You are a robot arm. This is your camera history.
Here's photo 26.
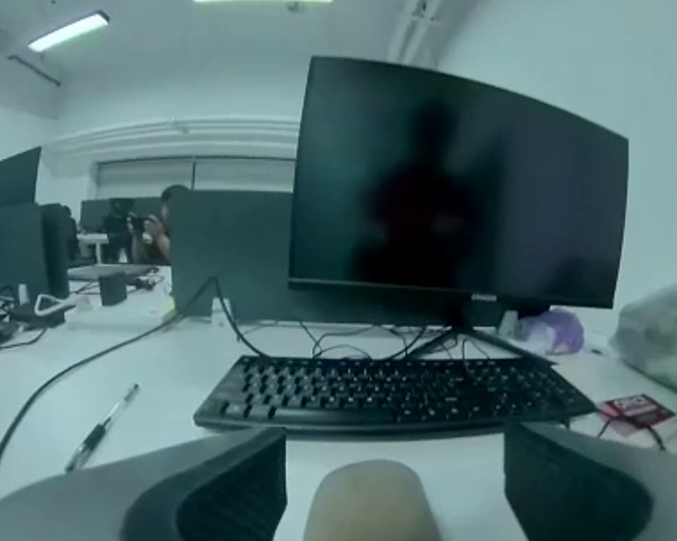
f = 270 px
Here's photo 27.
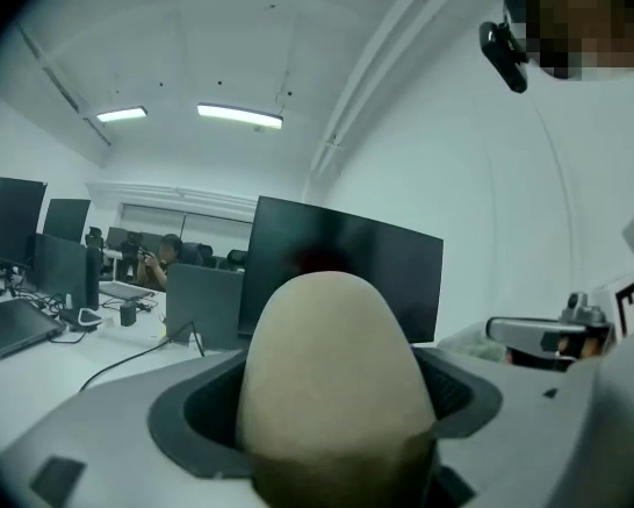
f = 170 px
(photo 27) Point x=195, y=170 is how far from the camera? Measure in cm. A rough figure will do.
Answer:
282
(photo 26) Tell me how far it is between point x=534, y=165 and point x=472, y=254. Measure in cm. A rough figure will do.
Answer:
19
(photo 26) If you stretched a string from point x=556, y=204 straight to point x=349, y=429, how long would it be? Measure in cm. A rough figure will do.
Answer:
46
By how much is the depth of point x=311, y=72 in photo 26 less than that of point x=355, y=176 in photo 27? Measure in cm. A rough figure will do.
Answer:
166
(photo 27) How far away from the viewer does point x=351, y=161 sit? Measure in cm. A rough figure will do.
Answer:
229
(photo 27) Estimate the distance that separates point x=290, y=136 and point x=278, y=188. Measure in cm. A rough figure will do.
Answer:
95
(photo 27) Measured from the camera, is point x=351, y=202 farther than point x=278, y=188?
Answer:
No.
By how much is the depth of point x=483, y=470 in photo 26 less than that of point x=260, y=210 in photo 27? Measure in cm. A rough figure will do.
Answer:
26
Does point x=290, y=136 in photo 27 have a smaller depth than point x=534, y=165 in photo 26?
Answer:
No.
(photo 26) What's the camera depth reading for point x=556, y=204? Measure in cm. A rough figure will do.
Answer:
36
